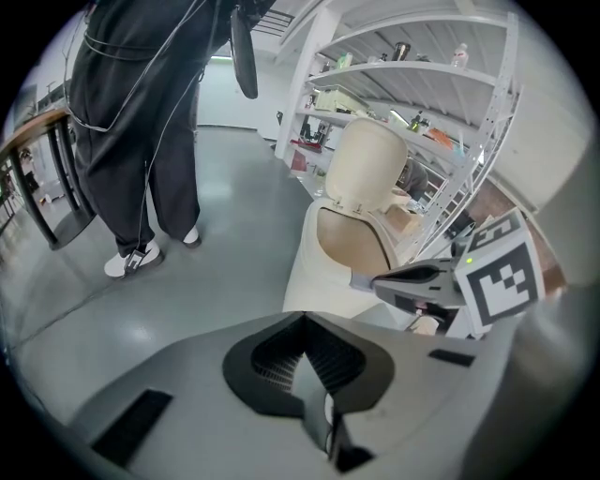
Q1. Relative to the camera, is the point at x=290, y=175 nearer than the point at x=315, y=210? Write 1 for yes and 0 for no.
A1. 0

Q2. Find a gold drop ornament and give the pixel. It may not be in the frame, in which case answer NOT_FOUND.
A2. NOT_FOUND

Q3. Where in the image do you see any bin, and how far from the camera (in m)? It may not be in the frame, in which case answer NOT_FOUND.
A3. x=313, y=262, 0.229 meters

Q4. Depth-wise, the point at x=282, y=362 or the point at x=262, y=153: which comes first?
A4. point at x=282, y=362

